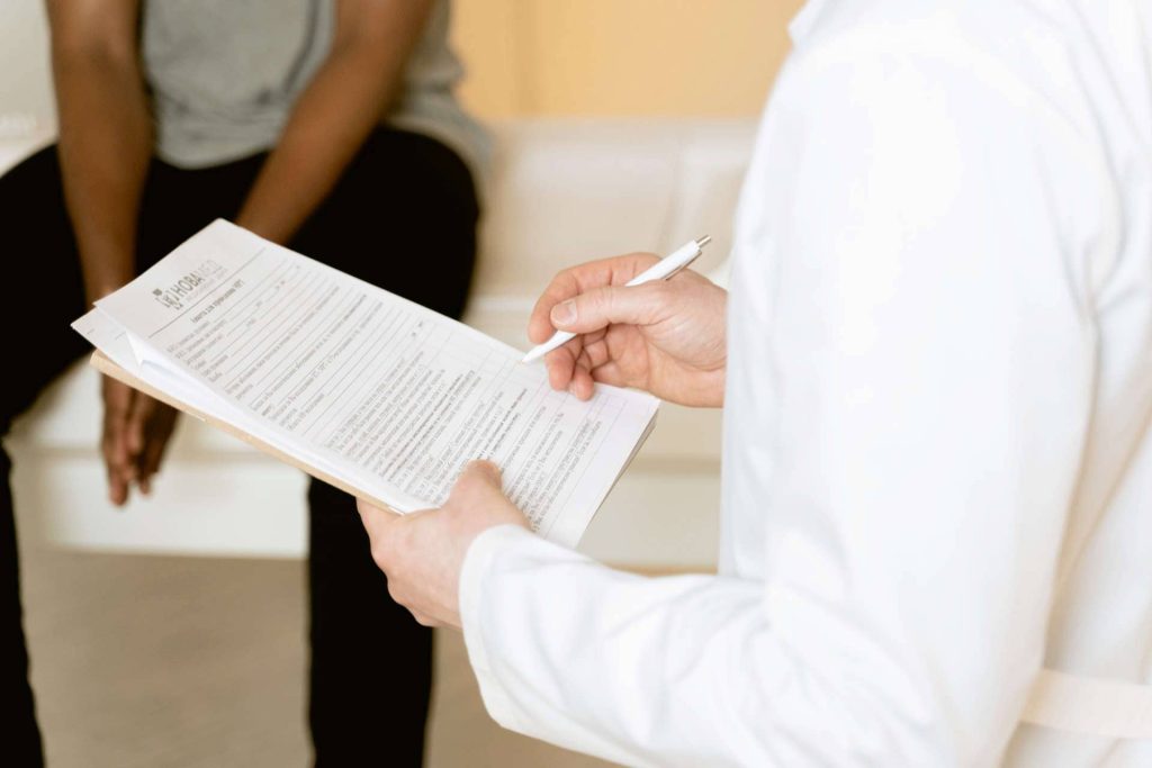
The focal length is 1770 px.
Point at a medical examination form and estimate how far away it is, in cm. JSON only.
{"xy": [358, 382], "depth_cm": 98.2}
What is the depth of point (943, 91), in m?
0.688
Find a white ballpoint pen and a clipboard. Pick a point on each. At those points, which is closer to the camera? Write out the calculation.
White ballpoint pen: at (642, 277), depth ≈ 103.0 cm
Clipboard: at (227, 428), depth ≈ 92.0 cm
Comparison: 92.0 < 103.0
Closer to the camera: clipboard
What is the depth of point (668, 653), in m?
0.771
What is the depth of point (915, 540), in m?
0.706
